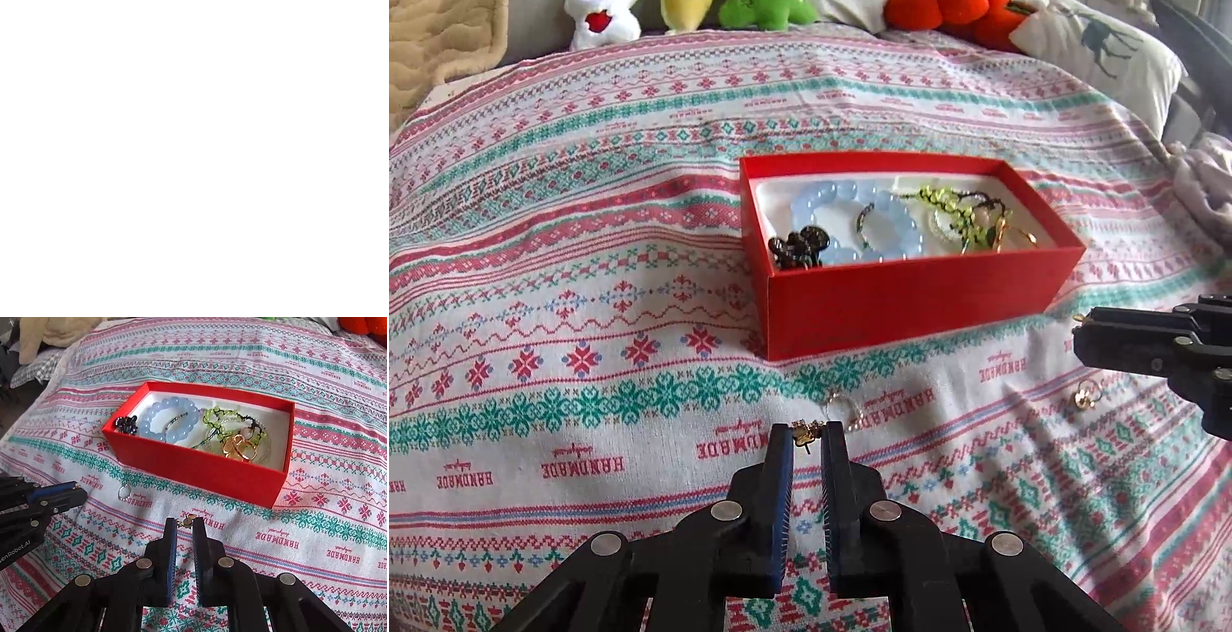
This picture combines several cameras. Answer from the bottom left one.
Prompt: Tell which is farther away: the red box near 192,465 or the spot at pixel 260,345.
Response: spot at pixel 260,345

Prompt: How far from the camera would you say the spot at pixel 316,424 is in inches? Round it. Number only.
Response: 9

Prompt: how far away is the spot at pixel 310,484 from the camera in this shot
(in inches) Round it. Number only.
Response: 7

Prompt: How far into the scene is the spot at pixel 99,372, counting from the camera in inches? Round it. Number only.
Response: 14

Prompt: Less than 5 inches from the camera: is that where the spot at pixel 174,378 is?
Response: Nope.

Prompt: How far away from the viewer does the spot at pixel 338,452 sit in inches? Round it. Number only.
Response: 8

